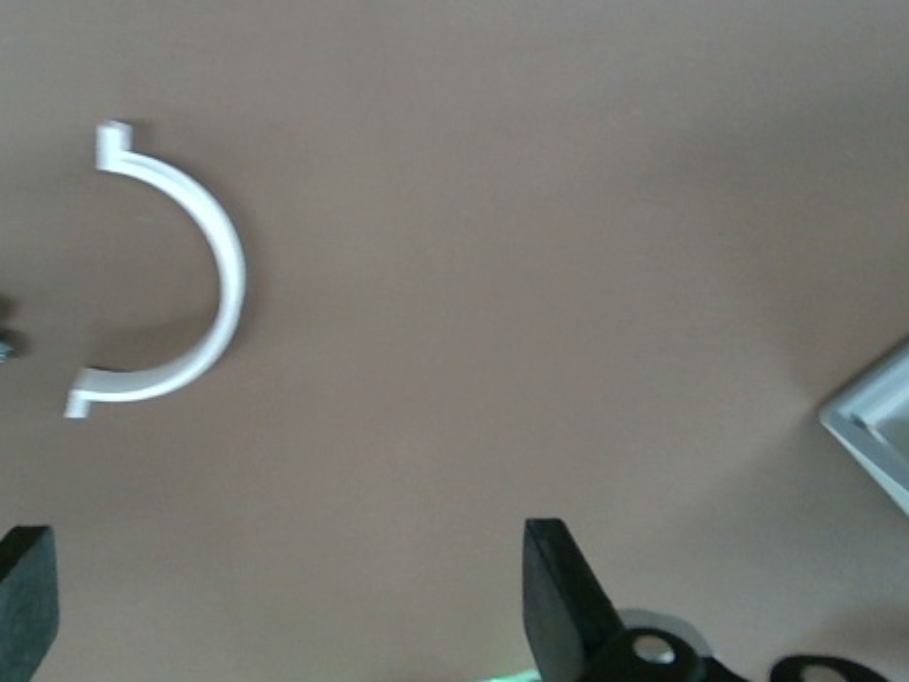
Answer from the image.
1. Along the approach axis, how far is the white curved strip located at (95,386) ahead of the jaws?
13.8 inches
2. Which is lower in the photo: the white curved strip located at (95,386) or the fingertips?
The fingertips
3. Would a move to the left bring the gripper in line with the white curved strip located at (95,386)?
Yes
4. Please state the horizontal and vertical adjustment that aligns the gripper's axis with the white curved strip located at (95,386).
6.1 inches to the left / 2.5 inches down
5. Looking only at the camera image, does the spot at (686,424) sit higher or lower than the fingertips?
Higher
